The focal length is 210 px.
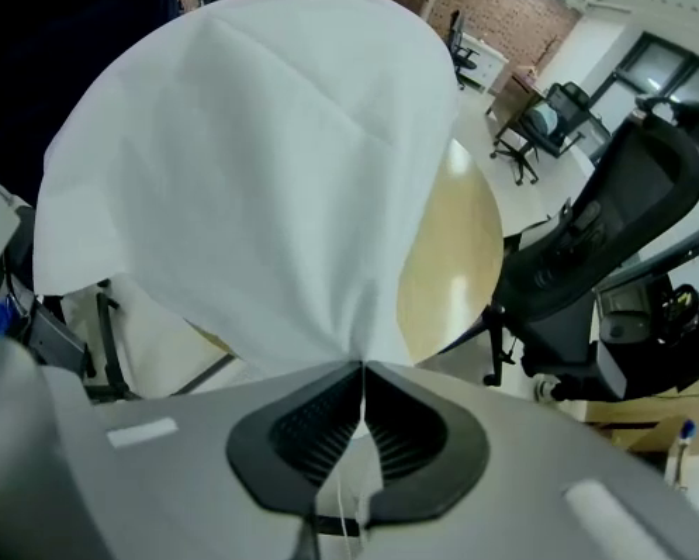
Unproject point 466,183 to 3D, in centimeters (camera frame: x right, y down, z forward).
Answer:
(21.4, -17.5, 33.0)

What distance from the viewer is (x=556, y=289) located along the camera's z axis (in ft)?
1.296

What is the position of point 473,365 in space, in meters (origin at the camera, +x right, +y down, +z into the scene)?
(0.628, 0.454, 0.961)

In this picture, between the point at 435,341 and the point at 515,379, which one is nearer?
the point at 435,341

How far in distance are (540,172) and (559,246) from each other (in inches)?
87.73

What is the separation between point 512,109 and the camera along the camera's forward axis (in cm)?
155.4

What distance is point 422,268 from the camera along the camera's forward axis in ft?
0.858

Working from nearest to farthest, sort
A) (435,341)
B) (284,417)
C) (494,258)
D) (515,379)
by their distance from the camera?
(284,417) < (435,341) < (494,258) < (515,379)

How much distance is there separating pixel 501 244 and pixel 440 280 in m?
0.159

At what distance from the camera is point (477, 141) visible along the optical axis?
175.1 centimetres

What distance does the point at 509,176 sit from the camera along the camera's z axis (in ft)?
5.381

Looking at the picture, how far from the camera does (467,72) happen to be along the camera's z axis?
2.251 meters

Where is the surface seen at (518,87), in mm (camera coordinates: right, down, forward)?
(1953, -2214, 1418)

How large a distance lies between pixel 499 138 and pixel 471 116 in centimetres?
54.7

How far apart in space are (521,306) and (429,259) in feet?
1.438

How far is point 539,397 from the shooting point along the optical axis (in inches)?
37.28

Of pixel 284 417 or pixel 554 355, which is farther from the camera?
pixel 554 355

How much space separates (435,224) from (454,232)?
0.116 ft

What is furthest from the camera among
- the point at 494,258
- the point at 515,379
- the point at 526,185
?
the point at 526,185

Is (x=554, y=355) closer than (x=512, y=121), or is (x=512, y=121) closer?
(x=554, y=355)

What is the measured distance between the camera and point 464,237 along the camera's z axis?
0.954 feet

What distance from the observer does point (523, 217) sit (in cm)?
146.7

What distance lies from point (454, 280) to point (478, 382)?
1.008 m
